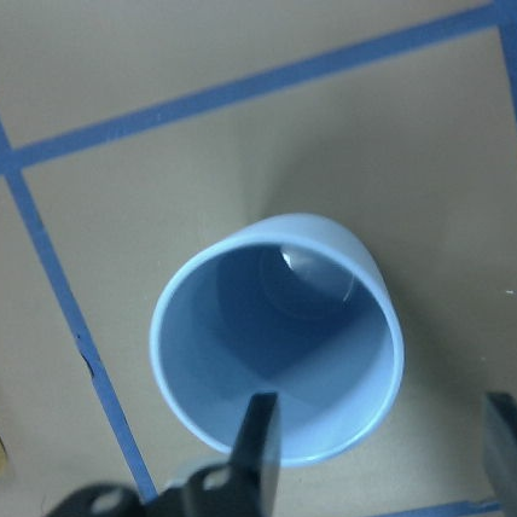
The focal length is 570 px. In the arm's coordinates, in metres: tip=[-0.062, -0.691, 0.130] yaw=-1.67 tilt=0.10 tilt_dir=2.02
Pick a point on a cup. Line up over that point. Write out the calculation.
Cup: pixel (282, 308)
Going straight down, the gripper lands at: (385, 392)
Gap right in the image ≈ -0.053 m
Gap up in the image ≈ -0.002 m
Image right, in the arm's axes = (cos(yaw), sin(yaw)) = (cos(-1.67), sin(-1.67)) = (-0.099, -0.995)
Image up, in the arm's axes = (-sin(yaw), cos(yaw)) = (0.995, -0.099)
Move = gap right × image right + gap up × image up = -0.053 × (-0.099, -0.995) + (-0.002) × (0.995, -0.099) = (0.003, 0.053) m
Target = tip + move = (-0.062, -0.691) + (0.003, 0.053) = (-0.059, -0.638) m
Distance to move = √(0.003² + 0.053²) = 0.053 m
Lined up to begin with (within 0.02 m)? 0.053 ≥ 0.02, so no
